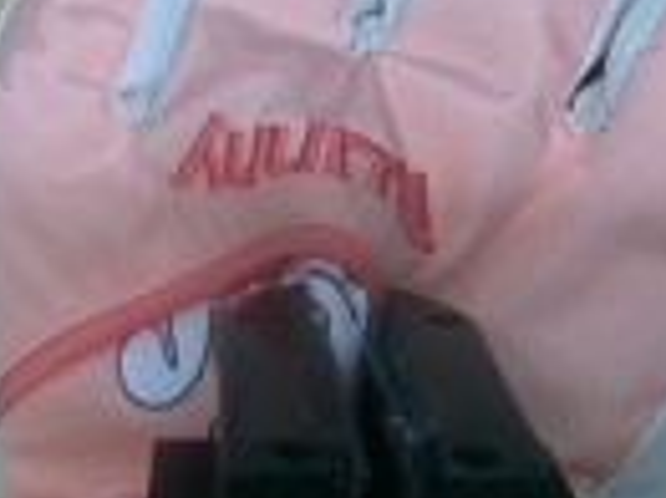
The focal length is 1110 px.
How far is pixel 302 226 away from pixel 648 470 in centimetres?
4.5

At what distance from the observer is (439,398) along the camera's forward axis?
86mm

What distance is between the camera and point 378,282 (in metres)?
0.113

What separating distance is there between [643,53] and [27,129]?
0.069m

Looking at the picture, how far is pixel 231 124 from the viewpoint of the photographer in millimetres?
122

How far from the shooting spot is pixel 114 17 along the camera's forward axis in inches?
5.36

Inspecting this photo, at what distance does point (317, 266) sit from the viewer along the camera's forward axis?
112mm

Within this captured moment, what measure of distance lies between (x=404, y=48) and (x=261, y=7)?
18mm

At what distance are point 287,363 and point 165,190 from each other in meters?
0.035

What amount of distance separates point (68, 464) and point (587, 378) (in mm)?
55

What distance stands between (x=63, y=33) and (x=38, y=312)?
3.5 cm

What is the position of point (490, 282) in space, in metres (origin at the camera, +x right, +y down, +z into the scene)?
(0.017, 0.004, 0.121)

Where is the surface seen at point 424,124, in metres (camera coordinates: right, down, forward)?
(0.010, -0.013, 0.124)

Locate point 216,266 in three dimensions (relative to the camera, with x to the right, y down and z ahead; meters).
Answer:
(-0.012, 0.002, 0.115)

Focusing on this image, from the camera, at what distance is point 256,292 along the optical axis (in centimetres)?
11.0

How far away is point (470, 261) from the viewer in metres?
0.122

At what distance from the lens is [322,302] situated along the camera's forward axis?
0.109 meters

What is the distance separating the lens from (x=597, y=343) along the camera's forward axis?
11.7 centimetres
